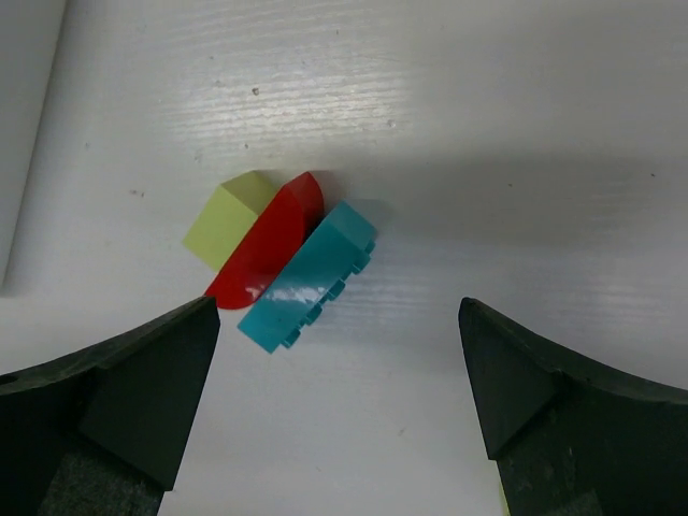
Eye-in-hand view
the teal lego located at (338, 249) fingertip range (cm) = 2.3
